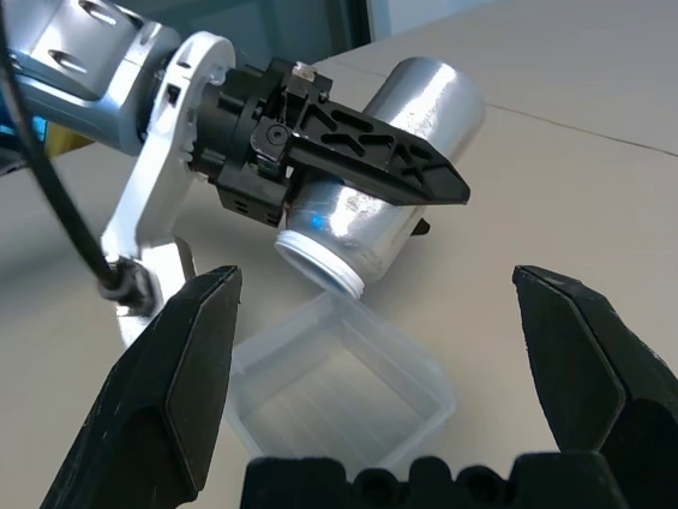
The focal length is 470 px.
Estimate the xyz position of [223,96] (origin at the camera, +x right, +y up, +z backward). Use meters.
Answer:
(-0.050, 0.069, -0.204)

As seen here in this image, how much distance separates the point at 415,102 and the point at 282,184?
3.10 inches

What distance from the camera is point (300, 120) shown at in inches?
7.88

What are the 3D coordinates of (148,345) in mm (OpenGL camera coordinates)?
(-36, -17, -89)

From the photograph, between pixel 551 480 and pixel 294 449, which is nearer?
pixel 551 480

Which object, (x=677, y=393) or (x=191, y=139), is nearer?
(x=677, y=393)

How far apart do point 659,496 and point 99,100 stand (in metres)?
0.233

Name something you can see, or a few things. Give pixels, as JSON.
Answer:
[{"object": "clear box", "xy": [341, 388]}]

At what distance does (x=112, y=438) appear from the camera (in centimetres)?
7.2

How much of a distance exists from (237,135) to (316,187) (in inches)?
1.65

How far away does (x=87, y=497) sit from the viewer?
0.064m

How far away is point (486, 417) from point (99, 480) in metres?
0.247

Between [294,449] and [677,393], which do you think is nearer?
[677,393]

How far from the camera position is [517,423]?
267 mm

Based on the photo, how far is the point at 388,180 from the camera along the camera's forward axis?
204mm

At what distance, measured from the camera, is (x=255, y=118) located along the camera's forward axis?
0.205 metres

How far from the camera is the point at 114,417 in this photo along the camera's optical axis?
0.245 ft

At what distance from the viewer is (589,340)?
0.089 metres
